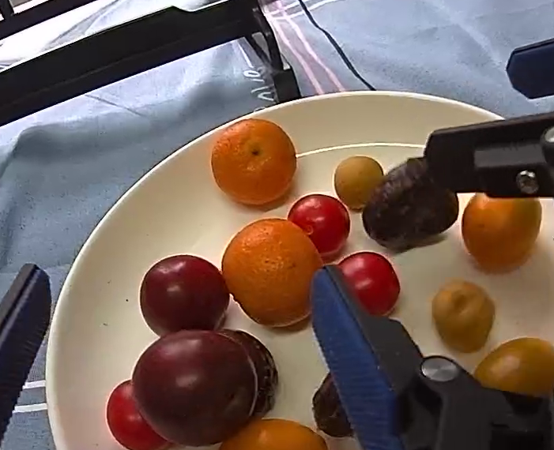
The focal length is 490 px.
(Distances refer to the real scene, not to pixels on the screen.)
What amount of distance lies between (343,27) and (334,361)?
0.343 meters

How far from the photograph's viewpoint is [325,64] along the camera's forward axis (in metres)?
0.357

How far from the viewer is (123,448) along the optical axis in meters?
0.175

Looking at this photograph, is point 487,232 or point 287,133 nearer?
point 487,232

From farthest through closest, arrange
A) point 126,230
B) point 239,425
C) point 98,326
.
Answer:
1. point 126,230
2. point 98,326
3. point 239,425

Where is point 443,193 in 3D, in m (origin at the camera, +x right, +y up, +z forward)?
(0.073, 0.011, 0.202)

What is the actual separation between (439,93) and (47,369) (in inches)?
11.10

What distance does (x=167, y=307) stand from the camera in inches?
7.53

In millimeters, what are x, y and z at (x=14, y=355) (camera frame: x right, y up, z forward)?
(-52, -29, 88)

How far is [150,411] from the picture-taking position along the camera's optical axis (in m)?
0.144

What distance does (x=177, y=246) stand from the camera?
24.7cm

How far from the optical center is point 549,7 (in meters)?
0.355

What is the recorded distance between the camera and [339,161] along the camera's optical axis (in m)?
0.265

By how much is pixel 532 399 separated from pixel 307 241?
126mm

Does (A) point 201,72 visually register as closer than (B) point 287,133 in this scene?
No

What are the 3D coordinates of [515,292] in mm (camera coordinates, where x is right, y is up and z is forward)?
(110, -34, 203)

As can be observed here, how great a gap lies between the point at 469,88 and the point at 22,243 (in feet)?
1.028

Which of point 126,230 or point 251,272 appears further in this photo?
point 126,230

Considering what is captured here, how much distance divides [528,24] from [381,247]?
260mm

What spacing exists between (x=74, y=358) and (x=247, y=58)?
0.909 feet

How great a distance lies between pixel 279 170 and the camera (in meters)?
0.242

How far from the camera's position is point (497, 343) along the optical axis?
191mm

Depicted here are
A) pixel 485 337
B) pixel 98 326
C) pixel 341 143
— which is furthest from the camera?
pixel 341 143
